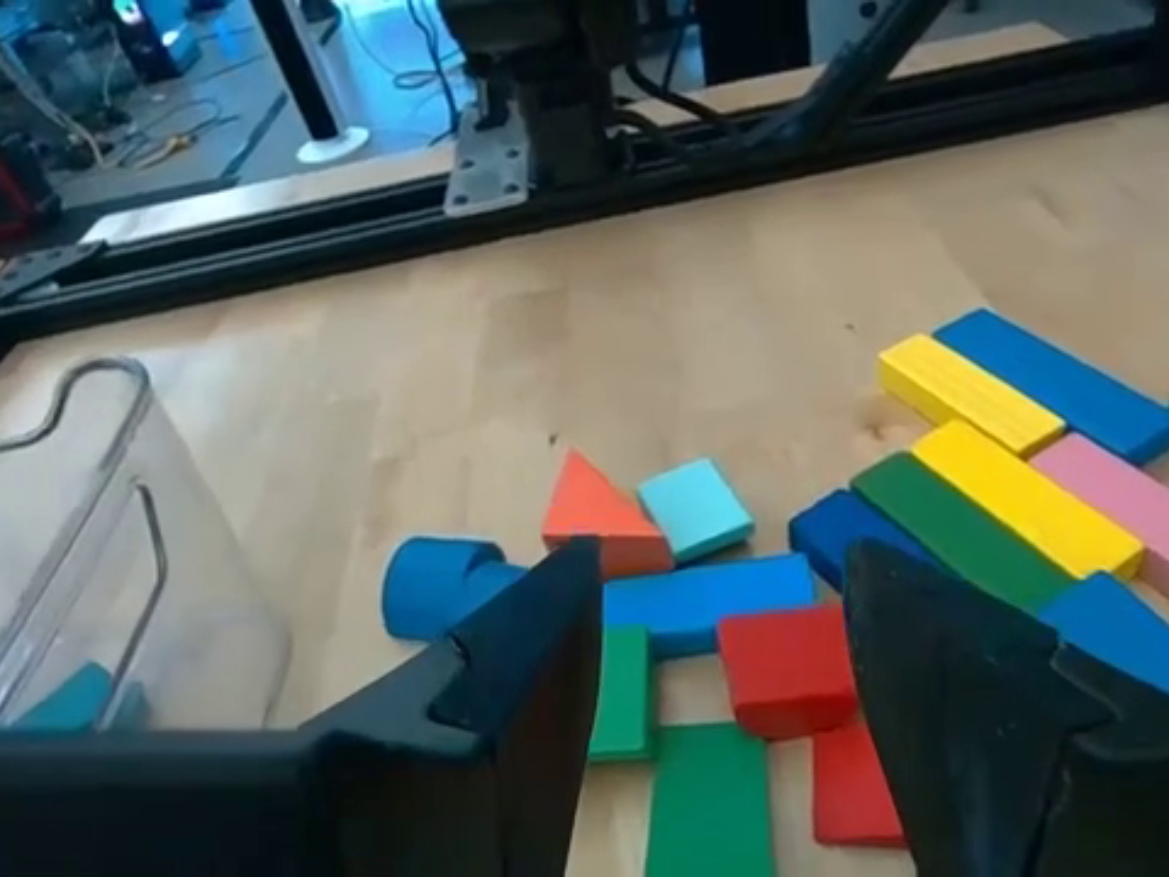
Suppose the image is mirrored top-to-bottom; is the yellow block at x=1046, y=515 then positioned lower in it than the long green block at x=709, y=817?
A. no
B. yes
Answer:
B
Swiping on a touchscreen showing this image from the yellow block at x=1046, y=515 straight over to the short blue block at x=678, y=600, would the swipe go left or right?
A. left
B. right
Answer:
A
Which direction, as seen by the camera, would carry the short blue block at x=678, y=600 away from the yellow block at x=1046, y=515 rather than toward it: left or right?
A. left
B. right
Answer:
A
